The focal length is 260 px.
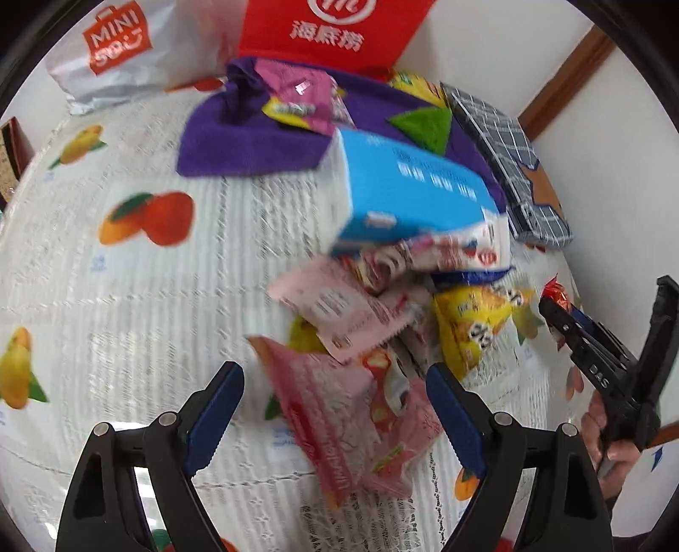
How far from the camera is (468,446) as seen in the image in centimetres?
6.7

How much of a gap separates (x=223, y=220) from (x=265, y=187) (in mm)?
46

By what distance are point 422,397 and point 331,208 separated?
13.4 centimetres

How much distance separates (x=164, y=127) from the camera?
0.184 m

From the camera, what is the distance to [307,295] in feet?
0.500

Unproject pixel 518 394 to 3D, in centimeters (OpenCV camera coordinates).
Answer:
(18.4, 9.9, 20.0)

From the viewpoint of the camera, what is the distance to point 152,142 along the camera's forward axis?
174mm

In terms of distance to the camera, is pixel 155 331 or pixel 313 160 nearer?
pixel 155 331

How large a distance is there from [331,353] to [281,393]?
0.160 feet

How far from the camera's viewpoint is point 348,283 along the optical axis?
161 mm

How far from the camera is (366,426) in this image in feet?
0.332

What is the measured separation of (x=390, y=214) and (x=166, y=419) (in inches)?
5.84

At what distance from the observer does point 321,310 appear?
146 millimetres

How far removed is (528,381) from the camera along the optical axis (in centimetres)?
21.0

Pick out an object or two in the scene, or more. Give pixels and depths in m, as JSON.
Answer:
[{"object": "blue tissue pack", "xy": [408, 187], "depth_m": 0.156}, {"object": "yellow snack bag", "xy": [467, 327], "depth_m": 0.153}, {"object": "pink snack pouch", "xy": [340, 416], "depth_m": 0.093}]

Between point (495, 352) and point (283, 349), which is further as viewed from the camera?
point (495, 352)

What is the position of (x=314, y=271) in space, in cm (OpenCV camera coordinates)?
(-1.3, -1.5, 16.8)

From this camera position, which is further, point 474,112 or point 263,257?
point 474,112
